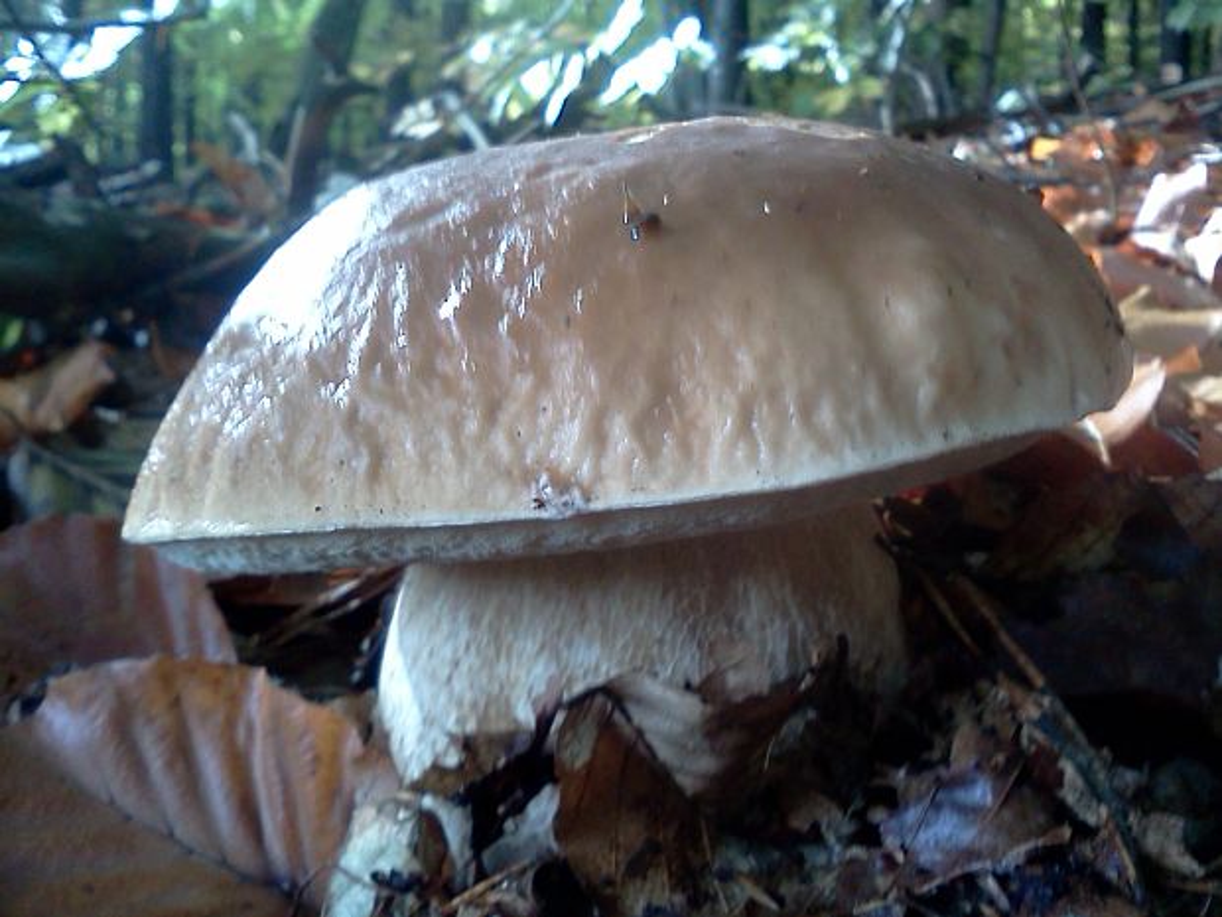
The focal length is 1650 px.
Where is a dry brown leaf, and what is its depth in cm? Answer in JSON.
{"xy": [704, 730], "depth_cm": 24.0}
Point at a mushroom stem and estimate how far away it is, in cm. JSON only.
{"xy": [631, 628], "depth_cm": 25.0}
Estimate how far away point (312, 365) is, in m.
0.223
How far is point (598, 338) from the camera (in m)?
0.211
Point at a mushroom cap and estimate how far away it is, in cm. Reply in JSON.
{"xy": [621, 348], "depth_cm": 21.0}
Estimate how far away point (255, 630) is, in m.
0.347
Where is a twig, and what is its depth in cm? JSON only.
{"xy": [1059, 730], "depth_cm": 24.1}
